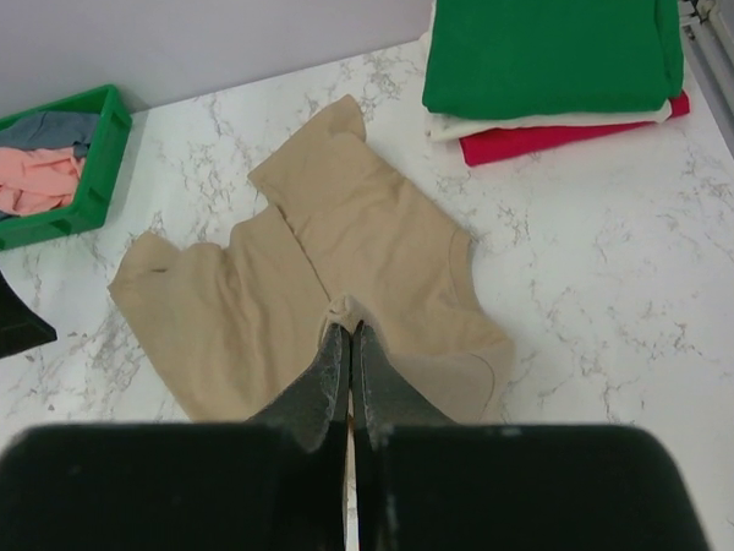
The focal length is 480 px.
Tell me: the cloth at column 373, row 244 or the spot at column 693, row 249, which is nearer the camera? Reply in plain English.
Between the cloth at column 373, row 244 and the spot at column 693, row 249, the one more in the foreground is the spot at column 693, row 249.
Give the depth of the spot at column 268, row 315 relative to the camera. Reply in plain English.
The depth of the spot at column 268, row 315 is 20.4 in.
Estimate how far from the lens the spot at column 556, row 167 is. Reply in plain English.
The spot at column 556, row 167 is at a depth of 20.0 in.
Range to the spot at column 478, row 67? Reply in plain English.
Relative to the camera, the spot at column 478, row 67 sits at a depth of 18.8 in.
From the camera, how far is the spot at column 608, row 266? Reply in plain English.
Seen from the camera, the spot at column 608, row 266 lies at a depth of 17.5 in.
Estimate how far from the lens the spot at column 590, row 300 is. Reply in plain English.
The estimated depth of the spot at column 590, row 300 from the camera is 17.1 in.
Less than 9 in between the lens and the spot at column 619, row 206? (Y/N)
N
